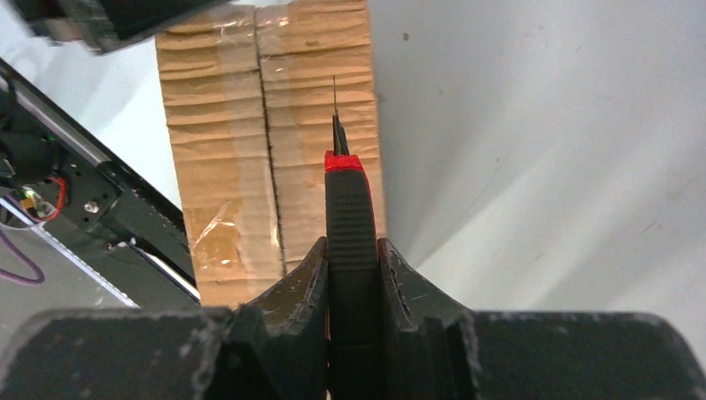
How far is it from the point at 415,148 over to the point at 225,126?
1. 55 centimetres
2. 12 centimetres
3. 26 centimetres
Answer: 3
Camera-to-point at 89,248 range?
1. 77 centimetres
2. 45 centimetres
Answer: 2
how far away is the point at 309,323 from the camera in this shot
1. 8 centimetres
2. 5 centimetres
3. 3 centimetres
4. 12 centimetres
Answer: 1
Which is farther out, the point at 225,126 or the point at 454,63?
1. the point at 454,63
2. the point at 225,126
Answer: 1
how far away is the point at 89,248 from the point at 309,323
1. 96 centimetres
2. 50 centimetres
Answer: 2
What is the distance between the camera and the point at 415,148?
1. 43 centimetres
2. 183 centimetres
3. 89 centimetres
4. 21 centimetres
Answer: 1
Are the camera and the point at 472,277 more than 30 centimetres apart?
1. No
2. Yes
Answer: 2
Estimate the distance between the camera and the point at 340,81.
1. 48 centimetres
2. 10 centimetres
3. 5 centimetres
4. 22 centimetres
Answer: 4
